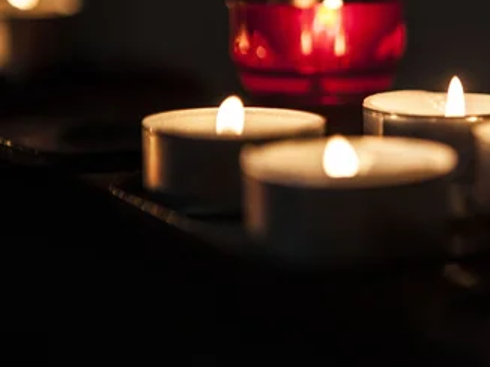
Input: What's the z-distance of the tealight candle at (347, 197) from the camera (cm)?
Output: ~35.6 centimetres
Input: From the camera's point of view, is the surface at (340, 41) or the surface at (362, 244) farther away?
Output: the surface at (340, 41)
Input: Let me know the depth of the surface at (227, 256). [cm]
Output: ~36.9 centimetres
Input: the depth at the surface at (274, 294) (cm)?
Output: ~35.7 centimetres
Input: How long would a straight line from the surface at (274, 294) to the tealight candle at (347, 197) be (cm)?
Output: ~2.2 centimetres
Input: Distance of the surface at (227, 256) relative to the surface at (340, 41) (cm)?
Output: ~10.9 centimetres
